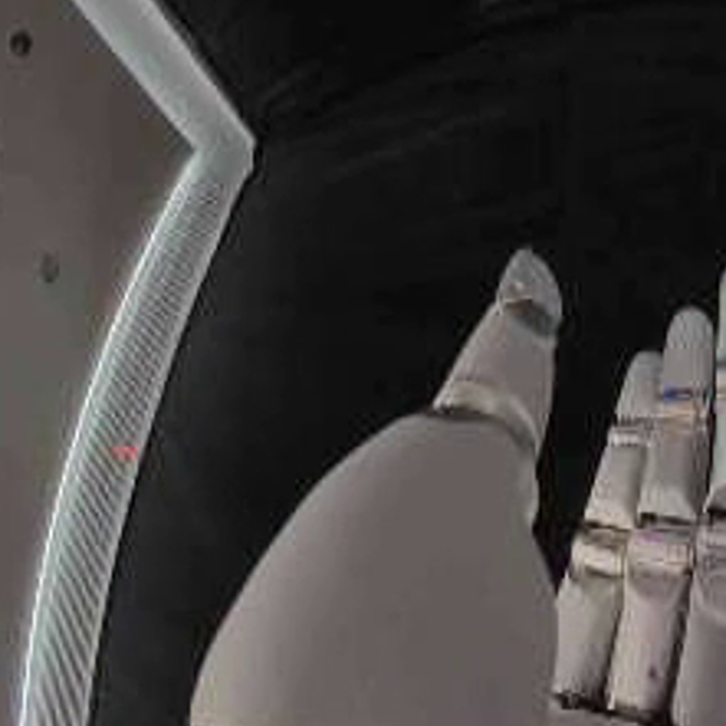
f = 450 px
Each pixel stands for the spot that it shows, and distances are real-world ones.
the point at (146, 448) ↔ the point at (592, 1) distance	1.85 m
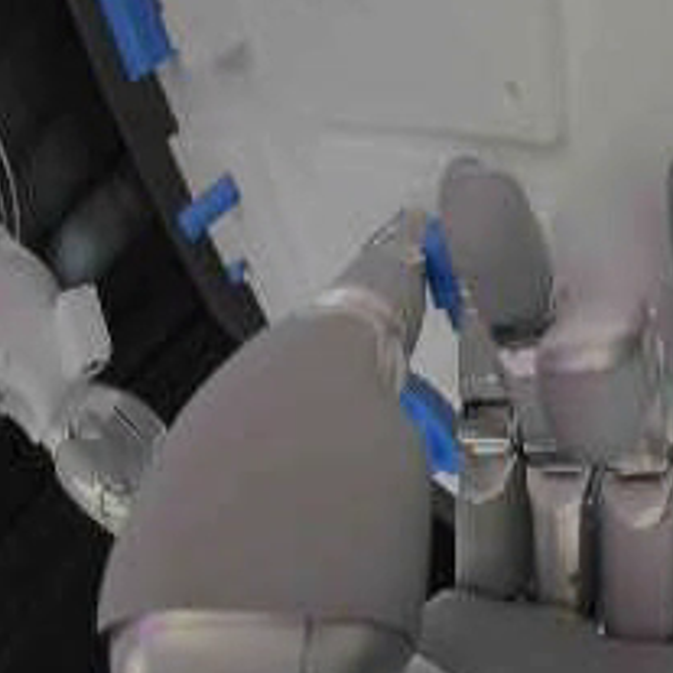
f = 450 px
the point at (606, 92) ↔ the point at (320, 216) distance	0.15 m
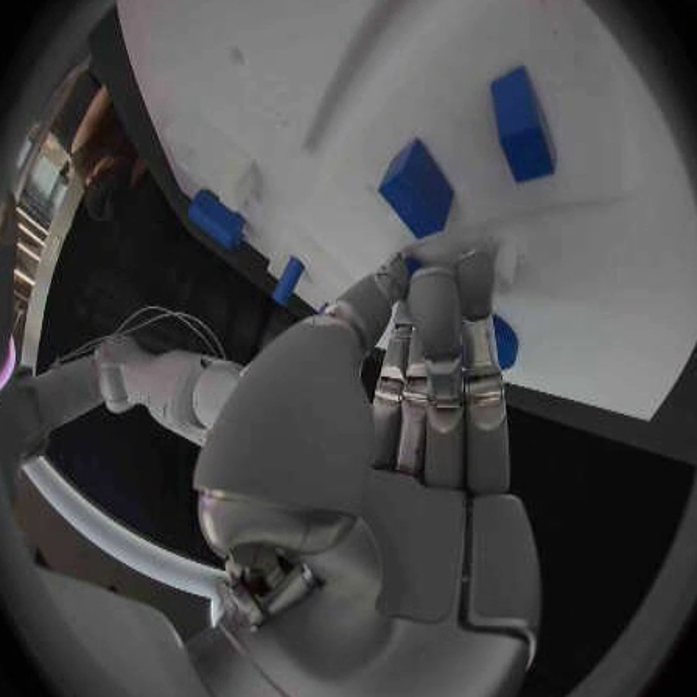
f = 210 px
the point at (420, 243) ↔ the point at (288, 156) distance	0.08 m
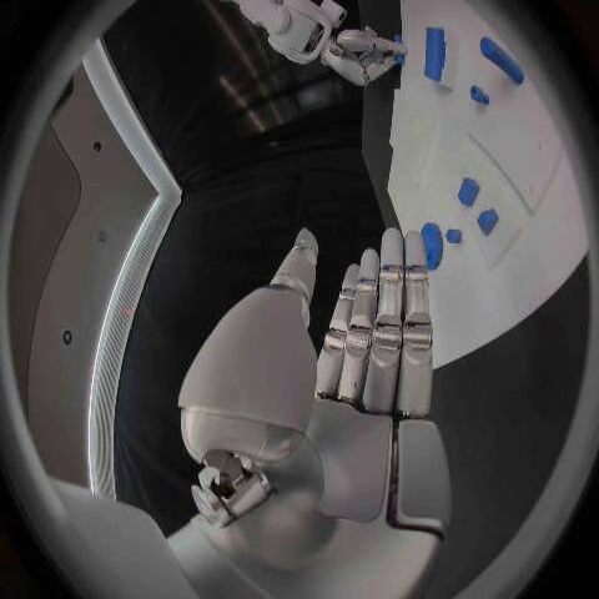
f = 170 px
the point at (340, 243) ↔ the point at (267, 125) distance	1.03 m
